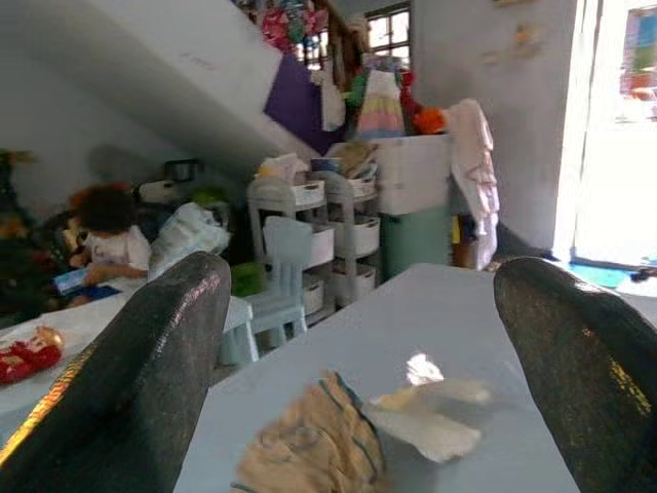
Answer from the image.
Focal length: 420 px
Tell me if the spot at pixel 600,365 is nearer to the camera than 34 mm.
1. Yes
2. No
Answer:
2
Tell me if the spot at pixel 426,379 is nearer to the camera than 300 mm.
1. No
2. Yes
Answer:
1
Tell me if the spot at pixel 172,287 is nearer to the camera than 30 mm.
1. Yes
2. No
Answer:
2
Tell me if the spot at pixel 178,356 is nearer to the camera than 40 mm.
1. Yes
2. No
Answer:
2
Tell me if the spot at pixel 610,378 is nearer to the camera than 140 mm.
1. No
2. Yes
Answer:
2
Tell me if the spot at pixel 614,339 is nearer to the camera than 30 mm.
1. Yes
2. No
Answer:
2
